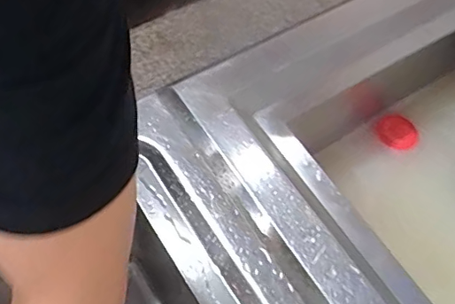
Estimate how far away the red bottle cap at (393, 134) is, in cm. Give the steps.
Edge pixels: (374, 131), (418, 131)
Physical size ≈ 6.1 cm
Size in pixels = 418 - 374 = 44 px
Focal length ≈ 510 px
Depth = focal length * physical size / size in pixels = 510 * 6.1 / 44 = 70.7 cm
